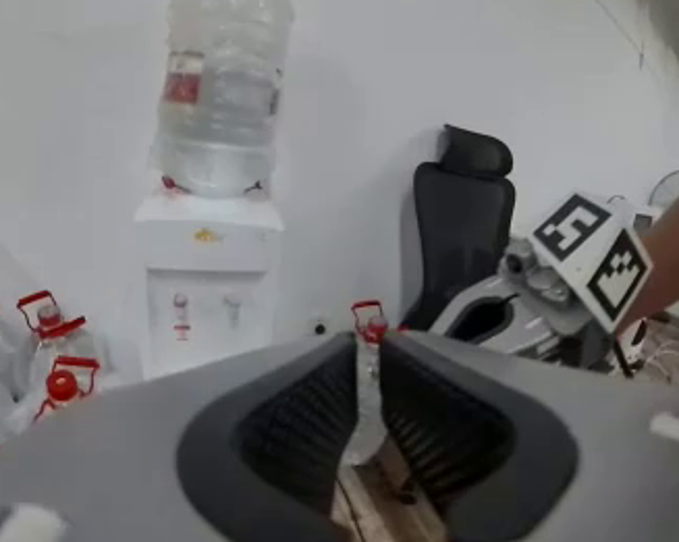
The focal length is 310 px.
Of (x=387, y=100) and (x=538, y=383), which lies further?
(x=387, y=100)

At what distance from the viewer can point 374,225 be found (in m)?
0.984

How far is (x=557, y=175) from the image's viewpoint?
3.981ft

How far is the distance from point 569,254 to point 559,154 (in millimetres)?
1387

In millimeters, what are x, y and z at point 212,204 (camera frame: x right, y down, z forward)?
(-257, -126, 601)

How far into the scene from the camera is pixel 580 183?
1.306 m

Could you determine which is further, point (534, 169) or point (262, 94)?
point (534, 169)

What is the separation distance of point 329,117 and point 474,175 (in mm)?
536

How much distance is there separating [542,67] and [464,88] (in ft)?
1.554

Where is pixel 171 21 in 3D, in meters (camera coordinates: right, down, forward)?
(-0.339, -0.454, 0.435)

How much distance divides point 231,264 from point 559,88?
146.1 cm

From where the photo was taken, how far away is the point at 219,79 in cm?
47.8

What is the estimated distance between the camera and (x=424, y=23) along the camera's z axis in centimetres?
73.1

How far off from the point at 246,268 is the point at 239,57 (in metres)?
0.413

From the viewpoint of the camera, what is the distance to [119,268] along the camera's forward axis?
74.9 centimetres

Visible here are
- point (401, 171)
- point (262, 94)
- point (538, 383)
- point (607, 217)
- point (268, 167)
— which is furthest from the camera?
point (401, 171)

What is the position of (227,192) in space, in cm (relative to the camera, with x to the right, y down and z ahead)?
(-23.5, -15.6, 61.7)

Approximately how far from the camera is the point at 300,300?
1.017m

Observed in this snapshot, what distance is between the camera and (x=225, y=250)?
0.595 meters

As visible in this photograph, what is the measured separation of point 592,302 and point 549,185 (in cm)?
136.0

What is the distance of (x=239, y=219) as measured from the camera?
0.594m

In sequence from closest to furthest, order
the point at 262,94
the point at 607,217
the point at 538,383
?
the point at 538,383, the point at 607,217, the point at 262,94

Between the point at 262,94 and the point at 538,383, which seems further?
the point at 262,94
